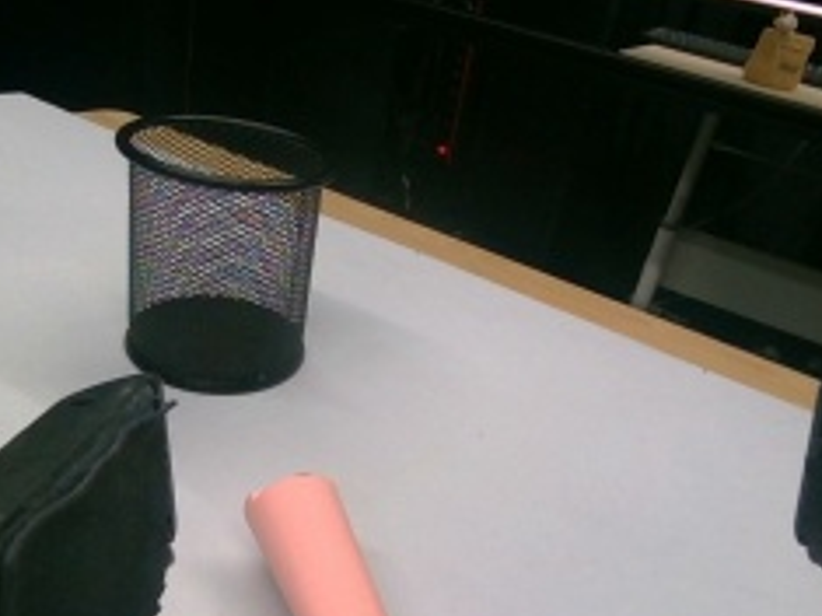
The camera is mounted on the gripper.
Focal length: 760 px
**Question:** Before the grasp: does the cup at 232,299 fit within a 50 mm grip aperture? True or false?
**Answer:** False

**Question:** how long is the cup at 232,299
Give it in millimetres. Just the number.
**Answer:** 123

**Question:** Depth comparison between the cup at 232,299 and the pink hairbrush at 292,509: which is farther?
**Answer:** cup

